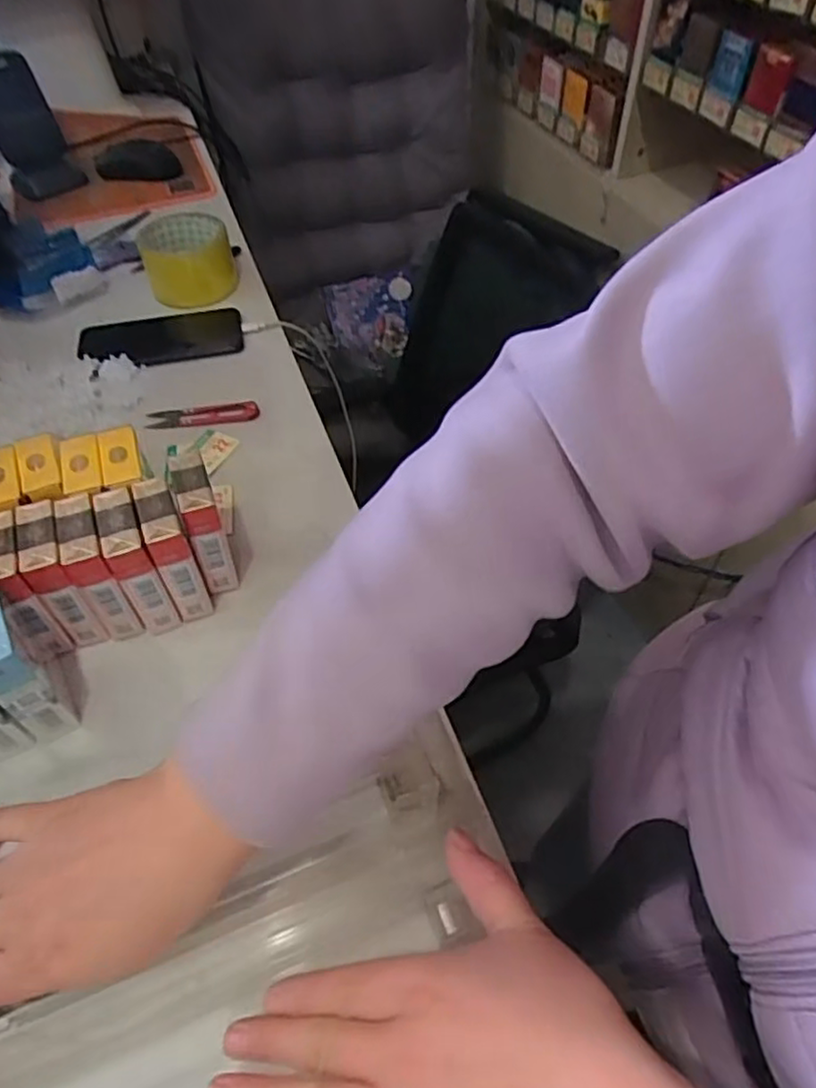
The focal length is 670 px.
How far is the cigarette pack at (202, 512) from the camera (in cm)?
45.2
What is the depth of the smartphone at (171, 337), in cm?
65.9
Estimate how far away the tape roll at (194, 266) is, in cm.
68.1
